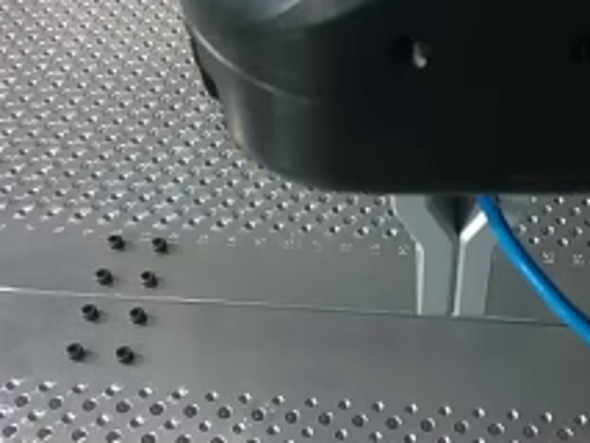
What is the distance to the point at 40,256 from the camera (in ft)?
1.944

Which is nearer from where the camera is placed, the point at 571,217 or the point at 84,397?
the point at 84,397

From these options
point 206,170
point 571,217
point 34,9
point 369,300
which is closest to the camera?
point 369,300

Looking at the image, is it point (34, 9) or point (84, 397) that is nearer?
point (84, 397)

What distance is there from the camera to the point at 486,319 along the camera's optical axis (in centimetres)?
52.9

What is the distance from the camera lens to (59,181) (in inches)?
25.24

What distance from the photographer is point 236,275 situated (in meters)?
0.569

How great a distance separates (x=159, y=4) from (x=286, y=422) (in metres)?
0.447

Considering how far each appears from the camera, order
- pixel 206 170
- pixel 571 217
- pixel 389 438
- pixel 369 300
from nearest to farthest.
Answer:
pixel 389 438 → pixel 369 300 → pixel 571 217 → pixel 206 170

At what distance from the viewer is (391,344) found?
20.54 inches

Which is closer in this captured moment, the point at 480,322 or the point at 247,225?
the point at 480,322

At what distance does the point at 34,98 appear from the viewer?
2.322ft

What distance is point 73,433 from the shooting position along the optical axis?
0.497 metres

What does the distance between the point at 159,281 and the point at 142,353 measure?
0.057 metres

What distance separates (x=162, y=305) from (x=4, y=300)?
0.335 ft

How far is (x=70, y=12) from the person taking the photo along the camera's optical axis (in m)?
0.786

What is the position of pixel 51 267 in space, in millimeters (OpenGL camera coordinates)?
(-162, -31, -584)

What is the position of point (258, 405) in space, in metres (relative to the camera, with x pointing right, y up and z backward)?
(-0.021, -0.109, -0.500)

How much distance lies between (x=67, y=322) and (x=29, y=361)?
0.110ft

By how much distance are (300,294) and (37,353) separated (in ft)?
0.543

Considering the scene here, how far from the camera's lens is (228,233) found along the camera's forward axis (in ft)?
1.950

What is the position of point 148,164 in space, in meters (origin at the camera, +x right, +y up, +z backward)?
(-0.108, 0.042, -0.648)

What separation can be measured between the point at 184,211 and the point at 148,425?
0.171 meters
